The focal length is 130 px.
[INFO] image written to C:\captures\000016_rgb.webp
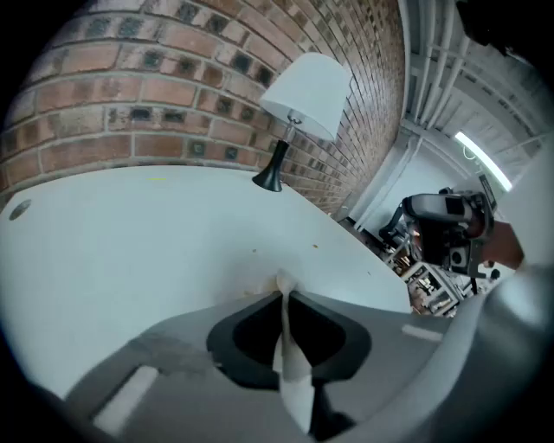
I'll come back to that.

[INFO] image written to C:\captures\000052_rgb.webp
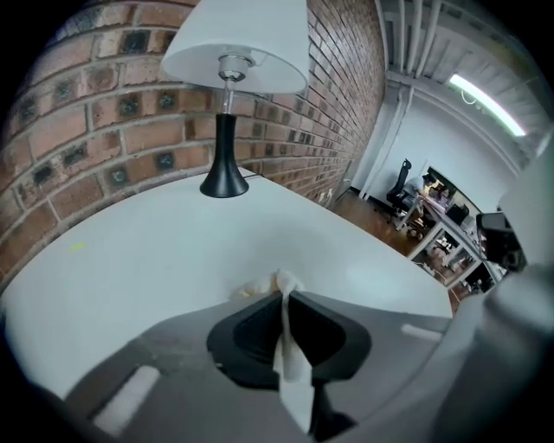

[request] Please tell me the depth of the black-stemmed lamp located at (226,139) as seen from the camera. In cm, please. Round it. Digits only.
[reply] 18
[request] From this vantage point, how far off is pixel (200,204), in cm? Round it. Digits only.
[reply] 19
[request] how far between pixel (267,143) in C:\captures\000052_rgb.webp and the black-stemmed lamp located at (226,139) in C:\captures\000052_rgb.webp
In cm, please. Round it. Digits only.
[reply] 25
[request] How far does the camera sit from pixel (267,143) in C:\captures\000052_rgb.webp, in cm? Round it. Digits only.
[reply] 39
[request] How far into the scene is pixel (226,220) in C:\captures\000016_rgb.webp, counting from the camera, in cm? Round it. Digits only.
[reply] 19
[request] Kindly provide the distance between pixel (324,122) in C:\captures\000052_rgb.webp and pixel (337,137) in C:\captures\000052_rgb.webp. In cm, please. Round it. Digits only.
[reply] 29
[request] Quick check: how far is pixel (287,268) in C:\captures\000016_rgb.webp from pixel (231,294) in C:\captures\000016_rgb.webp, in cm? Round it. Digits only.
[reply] 8
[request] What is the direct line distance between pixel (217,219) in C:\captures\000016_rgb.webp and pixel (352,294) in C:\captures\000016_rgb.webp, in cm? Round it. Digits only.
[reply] 23
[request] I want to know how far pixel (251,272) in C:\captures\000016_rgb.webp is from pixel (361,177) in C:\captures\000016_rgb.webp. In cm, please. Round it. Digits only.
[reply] 205
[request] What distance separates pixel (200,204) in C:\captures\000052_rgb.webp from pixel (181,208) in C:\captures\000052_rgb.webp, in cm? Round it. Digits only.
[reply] 3
